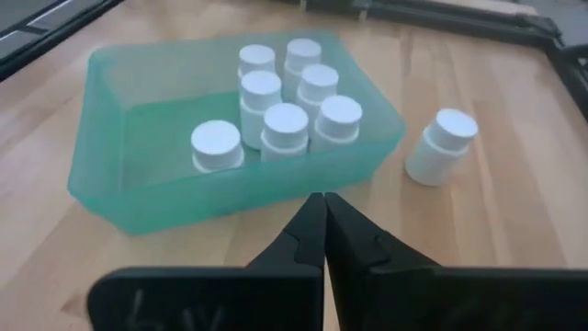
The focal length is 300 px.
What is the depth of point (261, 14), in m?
0.513
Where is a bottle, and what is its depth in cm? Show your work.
Location: (450, 132)
Edge pixels: (418, 182), (464, 113)
Span in the image = √((464 − 418)² + (182 − 113)²) = 83 px
Actual span ≈ 7.5 cm
Distance from the camera = focal length × actual span / span in the image = 300 × 7.5 / 83 = 27.1 cm
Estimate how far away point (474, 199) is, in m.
0.295
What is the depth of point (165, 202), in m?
0.215
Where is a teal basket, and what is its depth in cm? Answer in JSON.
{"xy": [162, 85], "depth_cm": 33.5}
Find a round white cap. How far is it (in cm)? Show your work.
Location: (319, 81)
Edge pixels: (301, 79), (336, 87)
Span in the image = √((336 − 301)² + (87 − 79)²) = 36 px
Actual span ≈ 3.3 cm
Distance from the camera = focal length × actual span / span in the image = 300 × 3.3 / 36 = 27.5 cm
